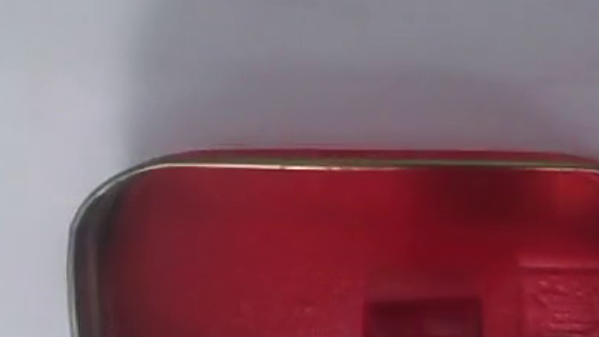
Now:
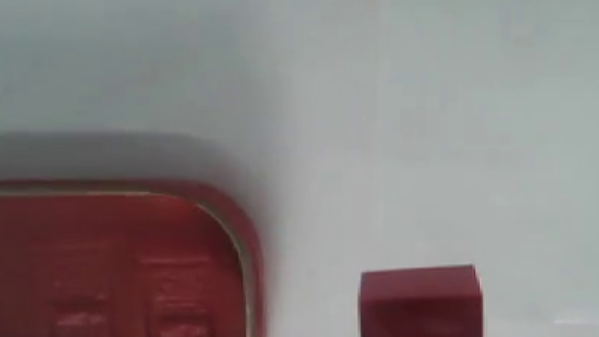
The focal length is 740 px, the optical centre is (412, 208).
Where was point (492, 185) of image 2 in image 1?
out of view
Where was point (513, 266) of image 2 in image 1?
out of view
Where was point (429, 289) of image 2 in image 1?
moved
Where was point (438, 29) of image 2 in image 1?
out of view
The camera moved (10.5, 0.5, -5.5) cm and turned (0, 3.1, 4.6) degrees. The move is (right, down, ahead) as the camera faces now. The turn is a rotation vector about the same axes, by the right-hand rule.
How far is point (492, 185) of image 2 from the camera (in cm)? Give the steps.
Match in image 1: out of view, so can't triangulate
Estimated depth: about 22.7 cm
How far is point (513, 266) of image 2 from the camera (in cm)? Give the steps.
Match in image 1: out of view, so can't triangulate
Estimated depth: about 23.2 cm
